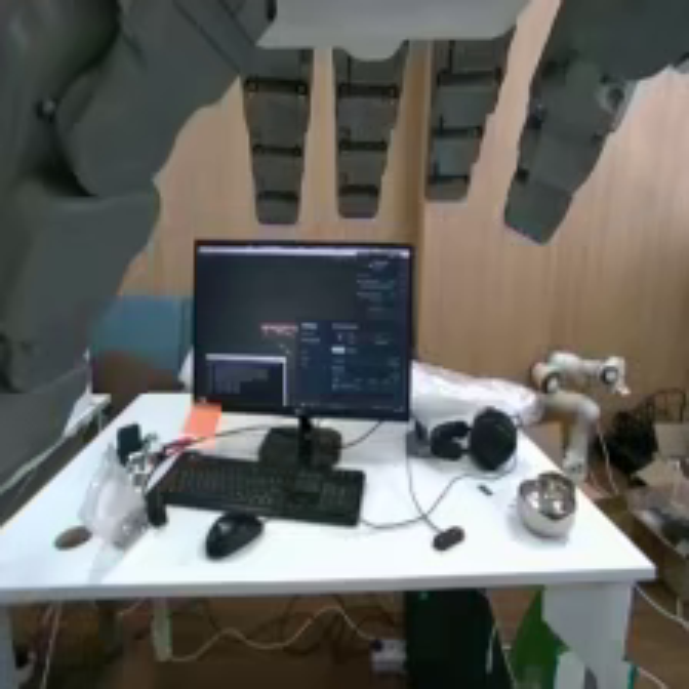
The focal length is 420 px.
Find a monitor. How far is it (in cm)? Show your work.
Pixel: (302, 330)
Edges: (195, 346), (410, 346)
Size in pixels = 410 - 195 = 215 px
Real size ~ 53.3 cm
Distance from the camera = focal length * real size / size in pixels = 420 * 53.3 / 215 = 104.1 cm
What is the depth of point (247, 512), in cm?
82.3
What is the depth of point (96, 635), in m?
1.52
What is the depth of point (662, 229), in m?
2.74
